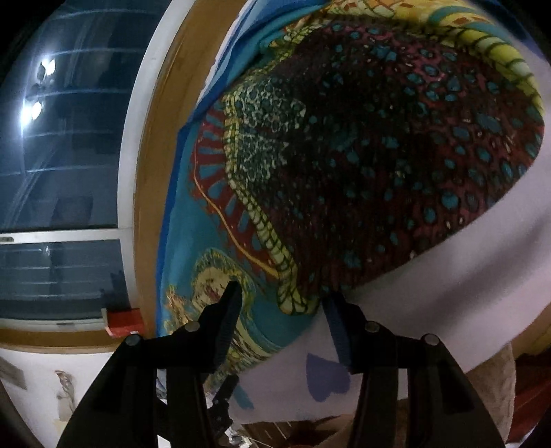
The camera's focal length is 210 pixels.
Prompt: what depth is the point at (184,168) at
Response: 253 mm

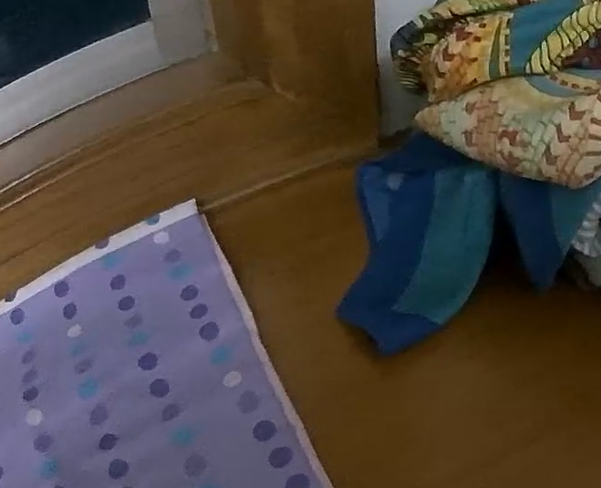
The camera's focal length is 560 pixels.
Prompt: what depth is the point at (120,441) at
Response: 303 mm

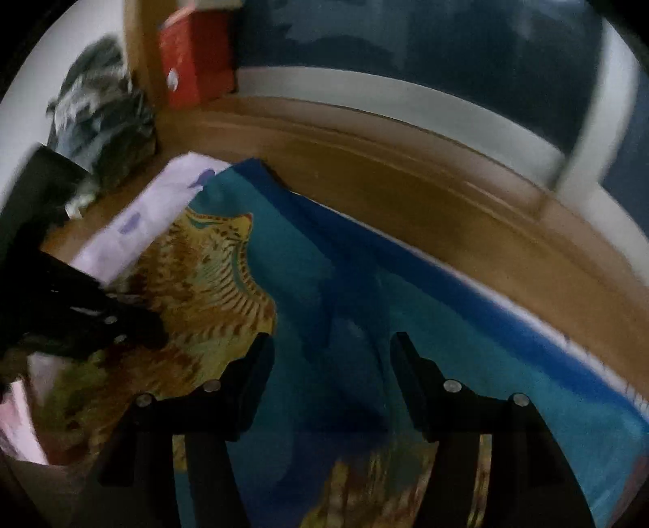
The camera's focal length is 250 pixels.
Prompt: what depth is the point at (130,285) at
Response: 175 mm

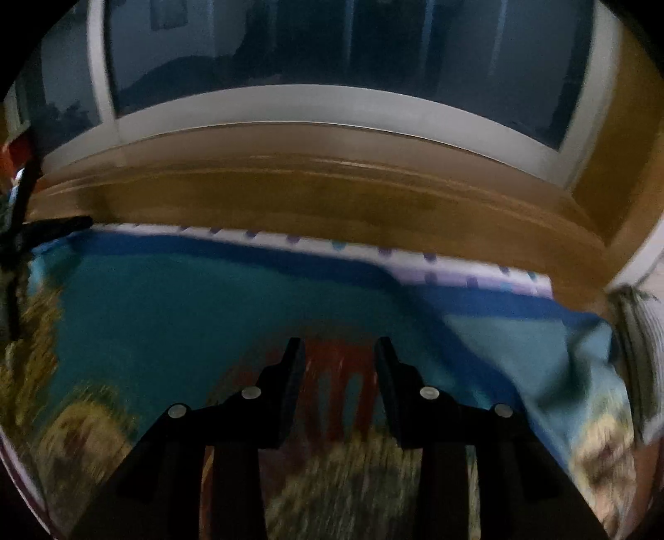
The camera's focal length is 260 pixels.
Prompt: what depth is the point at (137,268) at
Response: 208 mm

